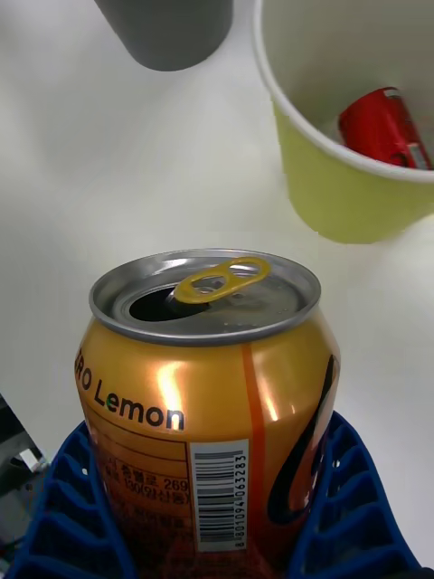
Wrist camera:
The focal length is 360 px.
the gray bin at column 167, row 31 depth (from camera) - 398 millimeters
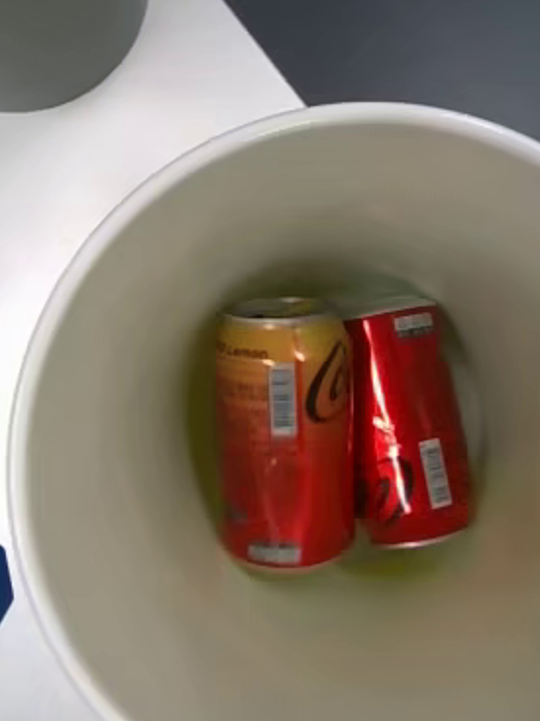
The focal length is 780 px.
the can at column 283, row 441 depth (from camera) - 337 millimeters
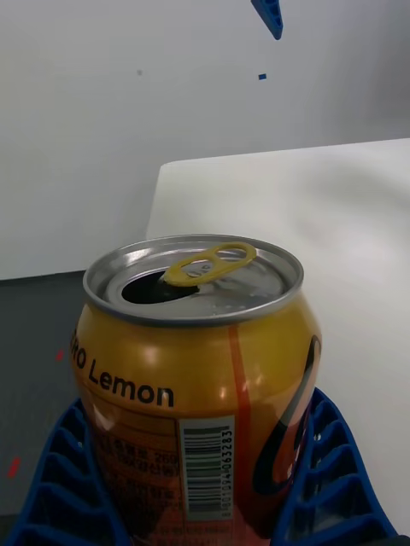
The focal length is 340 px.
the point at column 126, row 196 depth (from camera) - 1661 millimeters
